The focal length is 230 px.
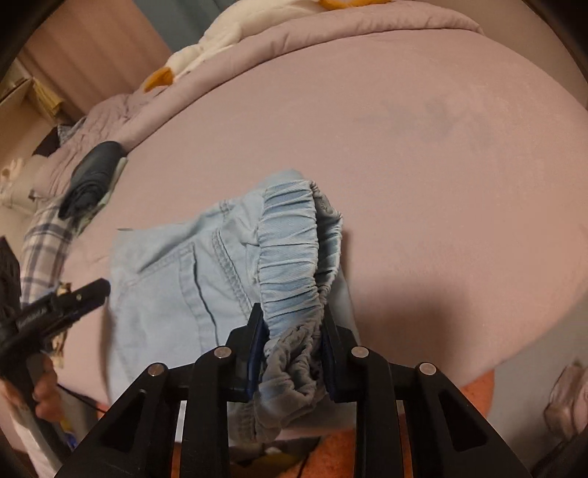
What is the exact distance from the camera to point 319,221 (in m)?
0.119

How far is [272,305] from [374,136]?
17.0 cm

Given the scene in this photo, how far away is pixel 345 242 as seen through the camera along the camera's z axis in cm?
14.3

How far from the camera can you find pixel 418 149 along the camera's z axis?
153mm

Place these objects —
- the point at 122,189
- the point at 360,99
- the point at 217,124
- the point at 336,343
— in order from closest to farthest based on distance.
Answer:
the point at 336,343 → the point at 360,99 → the point at 217,124 → the point at 122,189

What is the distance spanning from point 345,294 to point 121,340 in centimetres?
22.4

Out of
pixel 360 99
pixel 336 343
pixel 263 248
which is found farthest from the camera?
pixel 360 99

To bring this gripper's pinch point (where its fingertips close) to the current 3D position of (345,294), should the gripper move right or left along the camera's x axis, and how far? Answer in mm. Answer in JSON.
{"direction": "right", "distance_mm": 28}

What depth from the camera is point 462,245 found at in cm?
11.2

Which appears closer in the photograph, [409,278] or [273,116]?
[409,278]

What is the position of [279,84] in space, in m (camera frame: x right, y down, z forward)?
(-0.023, -0.276, 0.304)

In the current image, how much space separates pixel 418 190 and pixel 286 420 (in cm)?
16.0

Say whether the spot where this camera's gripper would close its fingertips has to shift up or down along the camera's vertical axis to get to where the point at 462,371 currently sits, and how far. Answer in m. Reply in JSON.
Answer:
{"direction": "down", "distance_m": 0.029}

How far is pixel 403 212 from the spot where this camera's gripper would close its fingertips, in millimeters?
95

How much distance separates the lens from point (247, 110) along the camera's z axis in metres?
0.294

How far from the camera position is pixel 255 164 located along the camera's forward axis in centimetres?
21.6

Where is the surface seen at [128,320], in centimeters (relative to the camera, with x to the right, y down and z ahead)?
(-16.0, 6.8, 16.9)

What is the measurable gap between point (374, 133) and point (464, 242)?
126mm

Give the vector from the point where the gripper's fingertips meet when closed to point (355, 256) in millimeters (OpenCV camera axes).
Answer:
(37, -32, 7)

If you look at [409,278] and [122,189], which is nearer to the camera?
[409,278]

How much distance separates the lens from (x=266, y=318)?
9.5cm

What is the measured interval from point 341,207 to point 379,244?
0.131ft

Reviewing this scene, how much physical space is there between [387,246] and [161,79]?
2.818 feet

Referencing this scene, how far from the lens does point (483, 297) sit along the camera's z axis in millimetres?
94

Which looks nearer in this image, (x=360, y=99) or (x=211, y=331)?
(x=211, y=331)

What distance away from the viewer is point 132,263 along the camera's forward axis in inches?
6.96

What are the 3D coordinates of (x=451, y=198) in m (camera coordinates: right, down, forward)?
(0.109, -0.036, 0.126)
